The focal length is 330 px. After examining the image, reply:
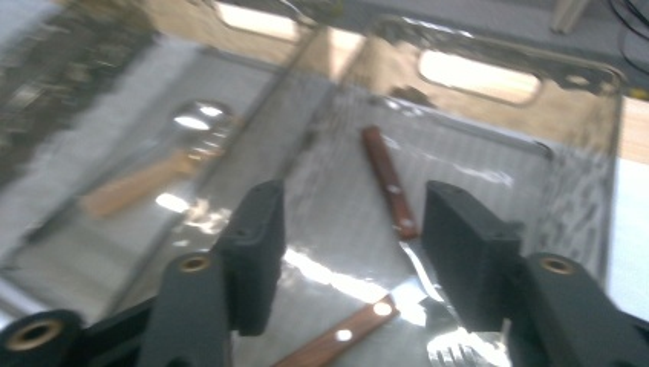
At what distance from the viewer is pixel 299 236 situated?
230mm

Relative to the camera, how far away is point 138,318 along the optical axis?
0.063 m

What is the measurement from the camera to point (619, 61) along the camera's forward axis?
4.167 feet

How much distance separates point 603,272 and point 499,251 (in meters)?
0.114

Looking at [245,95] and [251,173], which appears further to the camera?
[245,95]

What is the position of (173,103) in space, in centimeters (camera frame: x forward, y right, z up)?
(30.7, -13.9, 7.5)

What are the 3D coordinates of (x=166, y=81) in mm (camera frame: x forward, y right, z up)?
(321, -153, 99)

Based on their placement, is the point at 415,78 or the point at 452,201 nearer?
the point at 452,201

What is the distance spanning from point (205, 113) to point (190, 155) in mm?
50

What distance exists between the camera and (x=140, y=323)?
6.3 centimetres

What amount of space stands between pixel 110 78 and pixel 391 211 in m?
0.283

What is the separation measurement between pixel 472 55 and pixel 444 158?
0.076 m

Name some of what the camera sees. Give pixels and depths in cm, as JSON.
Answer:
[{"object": "spoon", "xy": [140, 187], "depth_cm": 25.1}]

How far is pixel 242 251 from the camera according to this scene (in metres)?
0.070

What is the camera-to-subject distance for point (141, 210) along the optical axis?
0.828 ft

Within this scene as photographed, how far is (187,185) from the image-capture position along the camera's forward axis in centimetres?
26.1

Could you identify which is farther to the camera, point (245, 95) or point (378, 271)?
point (245, 95)

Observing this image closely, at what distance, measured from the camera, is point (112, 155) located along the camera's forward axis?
11.04 inches
